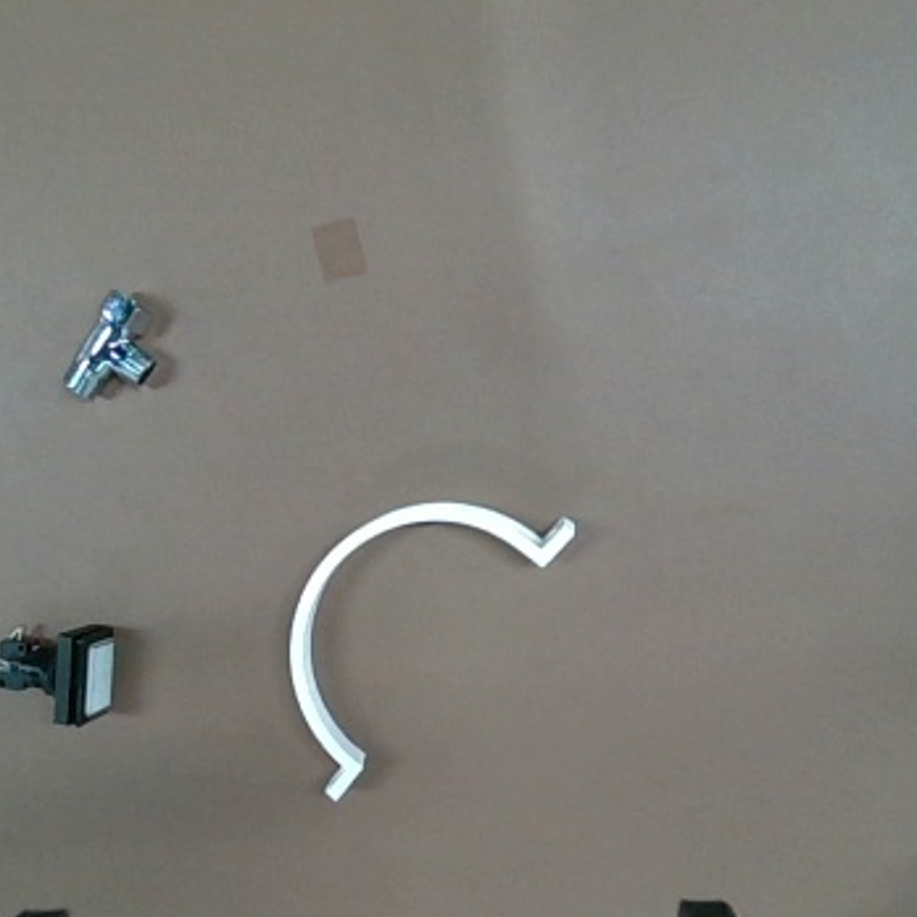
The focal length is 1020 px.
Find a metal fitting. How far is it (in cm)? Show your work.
Location: (106, 357)
Endpoints: (88, 337), (151, 370)
Size in pixels = sqrt((151 - 88)**2 + (370 - 337)**2) = 71 px
Physical size ~ 3.7 cm
Distance from the camera = focal length * physical size / size in pixels = 1020 * 3.7 / 71 = 53.2 cm
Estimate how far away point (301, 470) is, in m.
0.553
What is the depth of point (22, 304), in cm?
54.7
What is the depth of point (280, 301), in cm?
54.3
